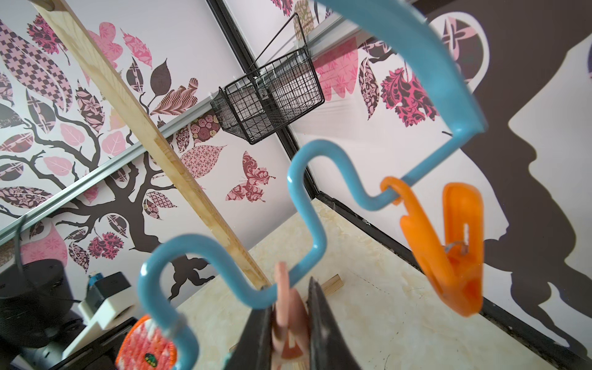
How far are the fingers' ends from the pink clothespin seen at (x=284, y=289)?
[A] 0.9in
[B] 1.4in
A
